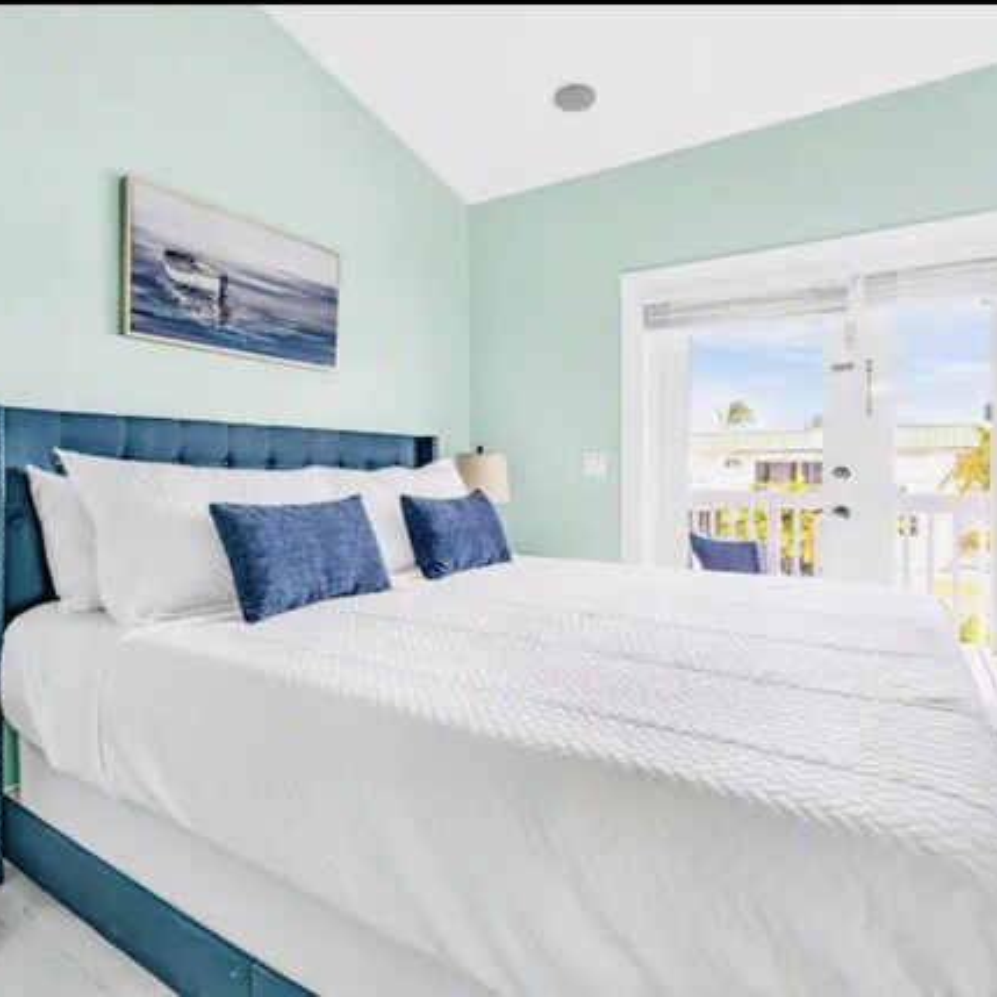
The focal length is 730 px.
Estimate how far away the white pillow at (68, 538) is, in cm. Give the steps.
Endpoints: (48, 470), (82, 613)
Actual span ~ 39.6 cm
Span in the image = sqrt((82 - 48)**2 + (613 - 470)**2) = 147 px
Depth = focal length * actual span / span in the image = 730 * 39.6 / 147 = 196.7 cm
